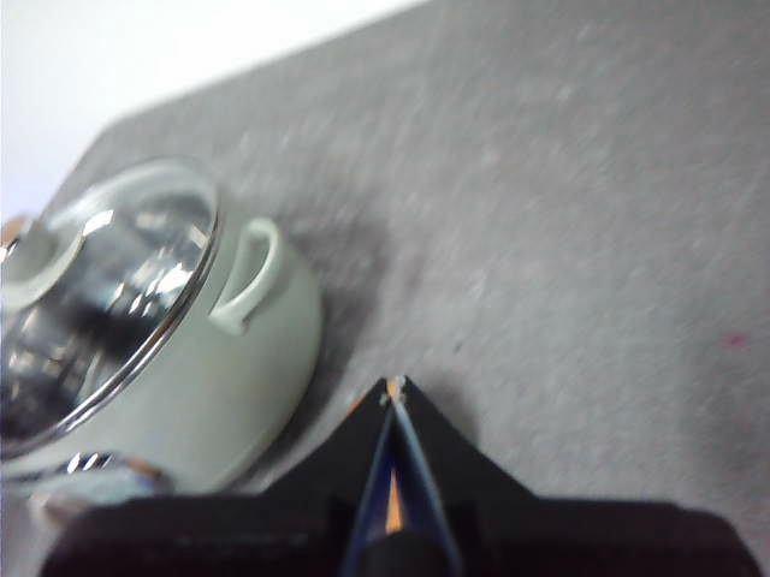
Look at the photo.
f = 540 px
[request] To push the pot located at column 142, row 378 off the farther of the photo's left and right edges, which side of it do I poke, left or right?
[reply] left
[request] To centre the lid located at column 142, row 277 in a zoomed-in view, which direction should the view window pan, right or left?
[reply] left
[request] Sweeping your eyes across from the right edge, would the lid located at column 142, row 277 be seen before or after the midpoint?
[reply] after
